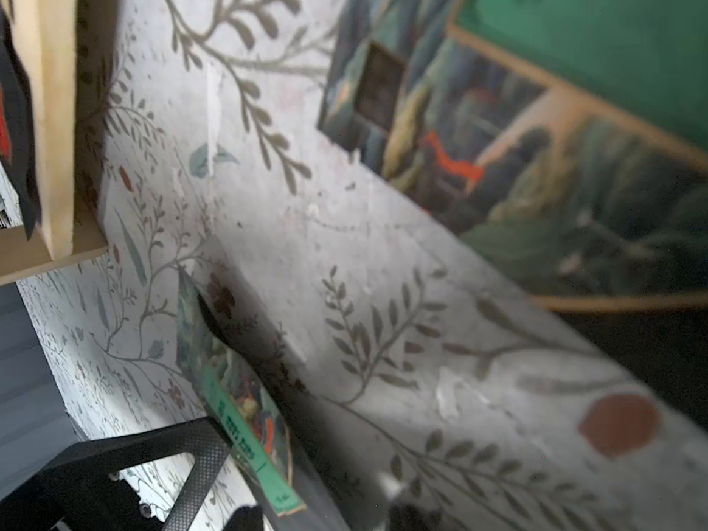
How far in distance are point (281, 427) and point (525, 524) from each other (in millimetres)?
62

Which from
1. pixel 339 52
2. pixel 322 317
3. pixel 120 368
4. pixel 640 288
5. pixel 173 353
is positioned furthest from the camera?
pixel 120 368

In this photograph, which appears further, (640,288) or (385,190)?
(385,190)

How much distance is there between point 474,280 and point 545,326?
0.038 ft

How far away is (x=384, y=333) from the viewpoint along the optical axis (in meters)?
0.08

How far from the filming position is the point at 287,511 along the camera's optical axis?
0.390ft

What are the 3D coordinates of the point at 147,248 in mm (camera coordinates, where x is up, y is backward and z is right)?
(6, -153, -80)

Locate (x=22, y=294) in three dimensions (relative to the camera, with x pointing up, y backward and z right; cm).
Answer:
(-3.4, -49.1, -42.1)

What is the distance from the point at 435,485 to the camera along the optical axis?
83mm

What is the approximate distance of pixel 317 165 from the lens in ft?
0.26

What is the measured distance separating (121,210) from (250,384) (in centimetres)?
9.5

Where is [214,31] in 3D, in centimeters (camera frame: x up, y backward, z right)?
(4.6, -8.9, -3.0)

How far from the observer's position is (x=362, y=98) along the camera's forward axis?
66 mm

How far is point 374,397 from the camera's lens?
0.09m

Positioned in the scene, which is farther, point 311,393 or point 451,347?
point 311,393

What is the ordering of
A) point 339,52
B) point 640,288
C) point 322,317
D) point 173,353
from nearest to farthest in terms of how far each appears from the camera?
point 640,288, point 339,52, point 322,317, point 173,353

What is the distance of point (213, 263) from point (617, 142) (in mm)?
102

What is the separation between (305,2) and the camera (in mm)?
71

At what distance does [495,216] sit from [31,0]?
10.7 cm

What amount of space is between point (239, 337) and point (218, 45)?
0.07 meters

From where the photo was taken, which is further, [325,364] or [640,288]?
[325,364]

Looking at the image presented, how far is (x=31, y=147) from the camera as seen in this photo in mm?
128

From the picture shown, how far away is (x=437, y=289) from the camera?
69 mm
